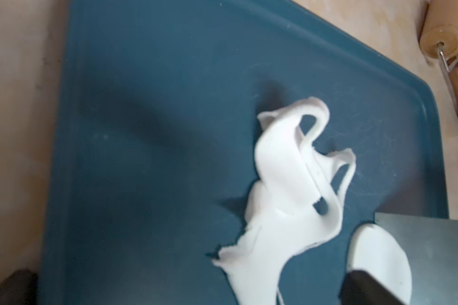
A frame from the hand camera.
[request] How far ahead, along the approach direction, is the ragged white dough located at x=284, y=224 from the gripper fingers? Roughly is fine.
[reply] Approximately 55 mm
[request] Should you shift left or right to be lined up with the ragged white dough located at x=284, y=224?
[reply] Right
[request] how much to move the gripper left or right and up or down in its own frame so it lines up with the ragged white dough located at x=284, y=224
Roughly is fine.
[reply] 48 mm to the right; 31 mm down
